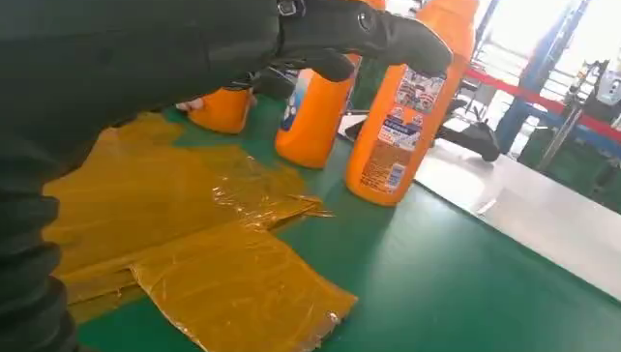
Estimate the distance from the camera to pixel (83,318). Tell me briefly. By my estimate, pixel (83,318) is 0.238 m from the camera.
Estimate the distance from the camera to pixel (217,110). Tell me briefly. By my estimate, pixel (217,110) is 0.548 m from the camera.
Estimate the distance from the camera to pixel (451,31). Tell me briefly. By my estimate, pixel (451,31) is 0.430 m from the camera.
Estimate the distance from the camera to pixel (241,109). Tell me briefly. By my estimate, pixel (241,109) is 0.565 m from the camera.
Estimate the distance from the camera to pixel (192,128). Tell me briefly. By my estimate, pixel (192,128) is 0.553 m from the camera.
Estimate the distance from the camera to pixel (237,110). Tell me briefly. By my estimate, pixel (237,110) is 0.561 m from the camera.
